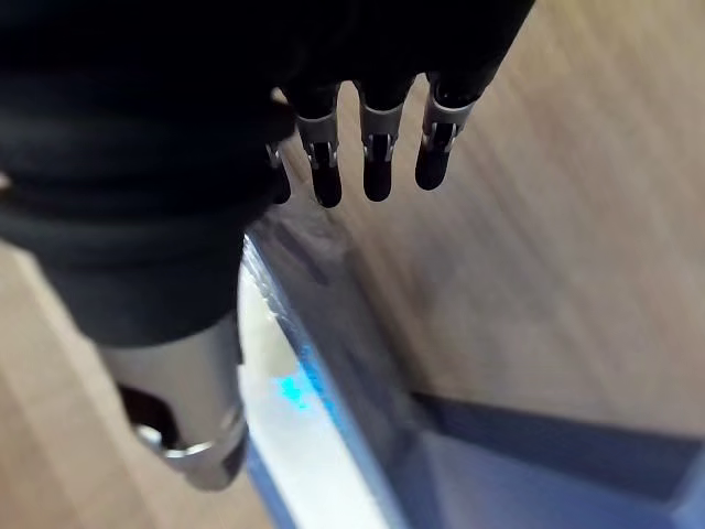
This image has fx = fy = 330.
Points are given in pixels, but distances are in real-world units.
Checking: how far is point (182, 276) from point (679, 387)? 0.164 meters
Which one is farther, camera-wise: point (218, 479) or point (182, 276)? Point (218, 479)
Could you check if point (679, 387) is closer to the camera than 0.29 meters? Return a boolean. True
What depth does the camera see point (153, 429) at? 0.097 meters
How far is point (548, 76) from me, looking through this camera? 0.105 meters
